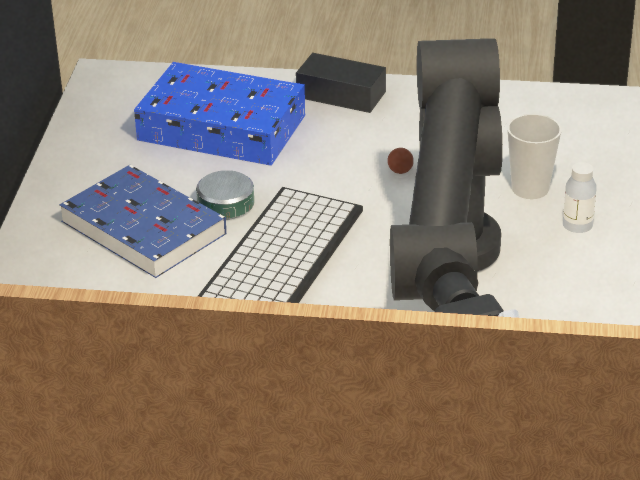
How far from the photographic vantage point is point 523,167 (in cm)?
250.8

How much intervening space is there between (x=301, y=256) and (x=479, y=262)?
24.9 cm

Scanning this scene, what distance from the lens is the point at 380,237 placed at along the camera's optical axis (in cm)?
247.6

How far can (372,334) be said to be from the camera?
5.648ft

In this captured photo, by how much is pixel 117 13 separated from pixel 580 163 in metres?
2.393

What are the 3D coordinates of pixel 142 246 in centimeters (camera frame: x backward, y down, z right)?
(-241.7, 0.9, -25.0)

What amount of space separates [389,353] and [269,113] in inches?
38.06

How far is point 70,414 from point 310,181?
2.753 ft

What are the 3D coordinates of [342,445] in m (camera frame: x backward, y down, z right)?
(-1.818, 0.218, 0.024)

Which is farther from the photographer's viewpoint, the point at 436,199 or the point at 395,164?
the point at 395,164

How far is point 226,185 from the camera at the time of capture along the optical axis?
8.289 feet

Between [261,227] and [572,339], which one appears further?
[261,227]

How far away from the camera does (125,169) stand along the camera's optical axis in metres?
2.573

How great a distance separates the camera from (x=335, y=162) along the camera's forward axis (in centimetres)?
263.2

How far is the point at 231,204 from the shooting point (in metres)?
2.498

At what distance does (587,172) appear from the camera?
7.961 feet

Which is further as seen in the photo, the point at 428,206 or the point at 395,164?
the point at 395,164

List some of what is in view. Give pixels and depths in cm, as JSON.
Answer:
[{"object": "book", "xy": [143, 220], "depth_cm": 246.7}, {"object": "cup", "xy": [532, 153], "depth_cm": 248.5}]
